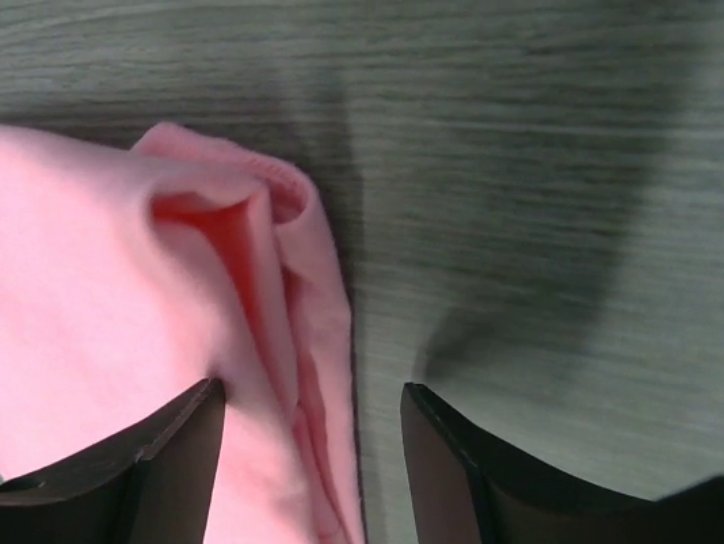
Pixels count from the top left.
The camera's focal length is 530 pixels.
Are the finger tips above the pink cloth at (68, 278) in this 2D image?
No.
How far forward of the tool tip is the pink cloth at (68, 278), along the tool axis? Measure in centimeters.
Roughly 4 centimeters.
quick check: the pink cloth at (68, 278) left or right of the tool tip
Left, judging by the image.
